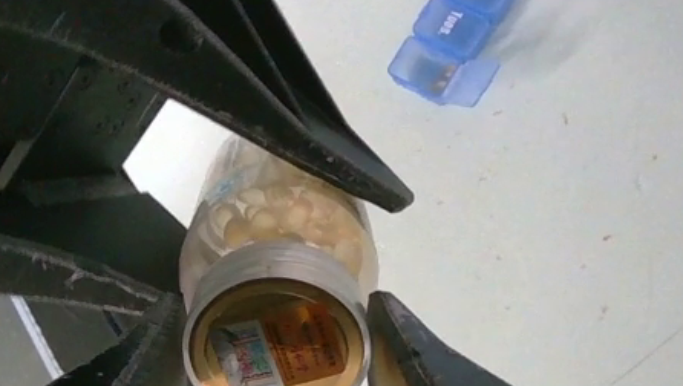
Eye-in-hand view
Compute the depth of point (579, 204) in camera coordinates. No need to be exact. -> Maybe 38 centimetres.
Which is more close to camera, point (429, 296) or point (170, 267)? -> The closer one is point (170, 267).
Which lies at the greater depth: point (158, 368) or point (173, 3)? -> It would be point (173, 3).
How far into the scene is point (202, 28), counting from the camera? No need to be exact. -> It's roughly 14 centimetres from the lens.
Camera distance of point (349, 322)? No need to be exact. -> 13 centimetres from the camera.
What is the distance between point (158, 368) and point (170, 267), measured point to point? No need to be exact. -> Best guess: 8 centimetres.
